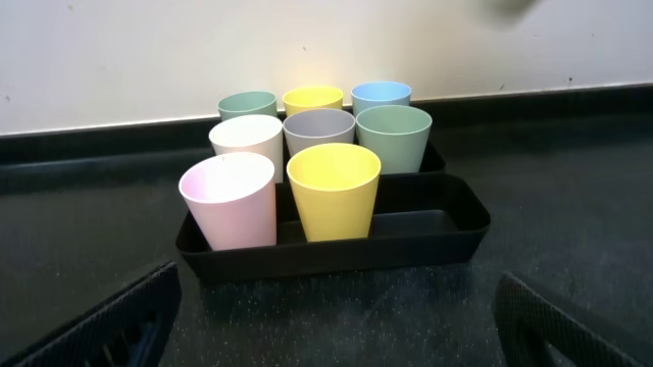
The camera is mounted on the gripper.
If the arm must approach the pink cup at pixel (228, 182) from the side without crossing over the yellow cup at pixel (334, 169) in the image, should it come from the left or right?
left

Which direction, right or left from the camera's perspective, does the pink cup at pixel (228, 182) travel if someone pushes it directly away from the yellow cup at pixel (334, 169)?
left

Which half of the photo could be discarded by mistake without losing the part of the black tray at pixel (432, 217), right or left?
left

